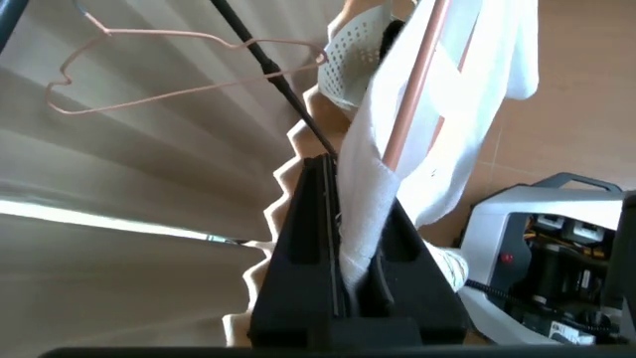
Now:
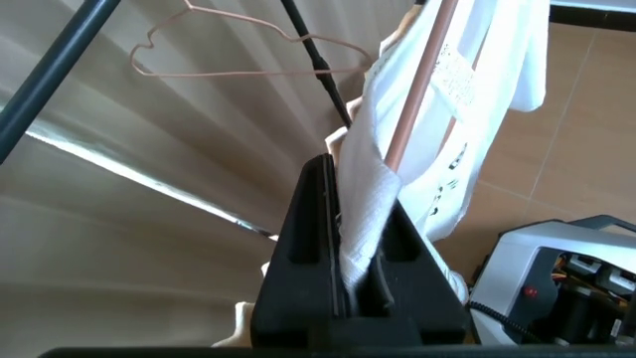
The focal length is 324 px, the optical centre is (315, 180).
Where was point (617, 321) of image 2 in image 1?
[586, 272]
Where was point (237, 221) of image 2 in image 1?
[207, 237]
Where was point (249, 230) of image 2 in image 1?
[223, 242]
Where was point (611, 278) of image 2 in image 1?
[575, 231]
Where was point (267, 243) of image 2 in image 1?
[246, 250]
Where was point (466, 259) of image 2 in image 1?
[442, 232]
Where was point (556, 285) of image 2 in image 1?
[528, 245]
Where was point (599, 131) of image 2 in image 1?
[546, 90]
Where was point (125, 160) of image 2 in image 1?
[72, 204]
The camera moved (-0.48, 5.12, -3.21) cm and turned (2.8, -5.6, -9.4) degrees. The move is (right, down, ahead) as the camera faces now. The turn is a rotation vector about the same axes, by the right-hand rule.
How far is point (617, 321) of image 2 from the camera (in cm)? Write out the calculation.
Match in image 1: (586, 272)
Lens distortion: small
Corrected for the turn = (586, 272) rotated by (-2.8, 5.6, 9.4) degrees = (628, 350)
Shift in y = 350 − 321 = 29 px
Pixels from centre = 350 − 180 = 170 px
Depth = (focal length × move down − pixels from centre × move ahead) ÷ shift = (324 × 5.12 − 170 × (-3.21)) ÷ 29 = (1658.88 − (-545.7)) ÷ 29 = 2204.58 ÷ 29 = 76.0 cm
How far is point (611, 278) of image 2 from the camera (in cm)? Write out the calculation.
Match in image 1: (575, 231)
Lens distortion: small
Corrected for the turn = (575, 231) rotated by (-2.8, 5.6, 9.4) degrees = (621, 302)
Shift in y = 302 − 278 = 24 px
Pixels from centre = 302 − 180 = 122 px
Depth = (focal length × move down − pixels from centre × move ahead) ÷ shift = (324 × 5.12 − 122 × (-3.21)) ÷ 24 = (1658.88 − (-391.62)) ÷ 24 = 2050.5 ÷ 24 = 85.4 cm
